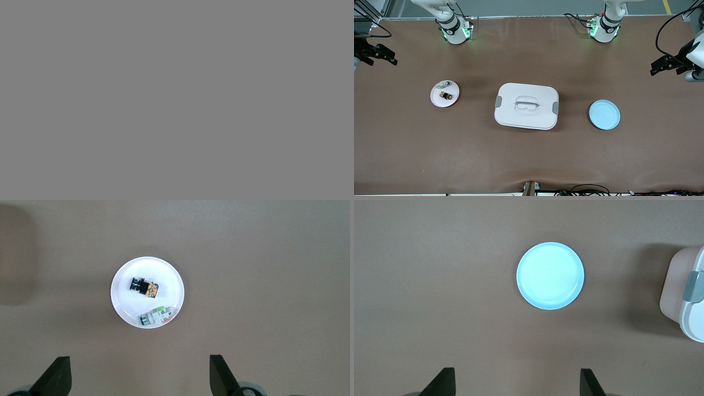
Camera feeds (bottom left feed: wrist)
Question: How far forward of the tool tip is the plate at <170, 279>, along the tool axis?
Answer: approximately 0.442 m

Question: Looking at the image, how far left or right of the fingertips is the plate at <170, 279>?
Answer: right by 0.053 m

